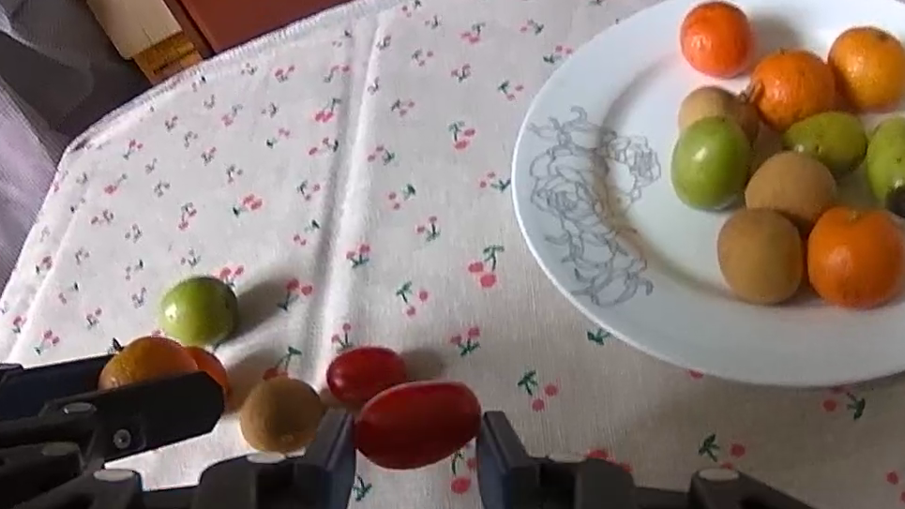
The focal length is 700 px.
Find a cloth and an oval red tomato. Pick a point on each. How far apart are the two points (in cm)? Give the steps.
Cloth: pixel (329, 168), depth: about 33.0 cm
Oval red tomato: pixel (413, 426), depth: about 14.0 cm
Offset in the image plane: about 8.8 cm
Depth offset = 33.0 - 14.0 = 19.0 cm
Straight-line distance = sqrt(offset in the image plane^2 + depth offset^2) = sqrt(8.8^2 + 19.0^2) = 20.9 cm
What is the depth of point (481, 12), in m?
0.365
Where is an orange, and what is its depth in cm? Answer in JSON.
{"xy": [855, 247], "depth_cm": 16.6}
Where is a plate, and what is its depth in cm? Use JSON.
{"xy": [606, 227], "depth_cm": 23.2}
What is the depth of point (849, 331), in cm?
17.1
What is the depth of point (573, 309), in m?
0.228
